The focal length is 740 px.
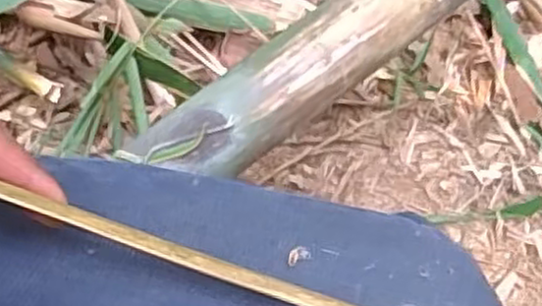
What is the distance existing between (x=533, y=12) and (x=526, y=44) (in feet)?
0.195

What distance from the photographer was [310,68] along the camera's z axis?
598mm

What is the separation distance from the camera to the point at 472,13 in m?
1.293

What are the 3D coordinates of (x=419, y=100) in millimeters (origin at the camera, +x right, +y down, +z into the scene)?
(232, -80, 1158)

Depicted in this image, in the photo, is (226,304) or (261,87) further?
(261,87)

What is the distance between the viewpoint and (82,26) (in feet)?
2.214

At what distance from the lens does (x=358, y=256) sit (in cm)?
33.7

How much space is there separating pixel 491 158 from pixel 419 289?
96.6 cm

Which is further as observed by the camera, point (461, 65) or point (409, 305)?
point (461, 65)

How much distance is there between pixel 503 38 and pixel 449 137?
0.263 metres

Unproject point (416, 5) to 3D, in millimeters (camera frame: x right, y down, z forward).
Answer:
(124, -125, 636)

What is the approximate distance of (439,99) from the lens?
3.897 feet

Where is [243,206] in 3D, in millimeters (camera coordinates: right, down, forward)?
(-13, 26, 360)

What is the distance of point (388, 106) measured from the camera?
1.106 meters

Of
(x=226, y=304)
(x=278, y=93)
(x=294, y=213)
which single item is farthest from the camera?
(x=278, y=93)

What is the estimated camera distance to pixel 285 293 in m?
0.294

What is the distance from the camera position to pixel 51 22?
66.0cm

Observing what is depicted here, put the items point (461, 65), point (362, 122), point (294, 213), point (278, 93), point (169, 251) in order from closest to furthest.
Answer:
1. point (169, 251)
2. point (294, 213)
3. point (278, 93)
4. point (362, 122)
5. point (461, 65)

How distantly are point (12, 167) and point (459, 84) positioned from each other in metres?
1.056

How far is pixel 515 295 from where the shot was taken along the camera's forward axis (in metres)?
1.147

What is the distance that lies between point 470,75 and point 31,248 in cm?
107.9

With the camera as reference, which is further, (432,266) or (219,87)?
(219,87)

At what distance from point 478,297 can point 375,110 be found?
2.471 ft
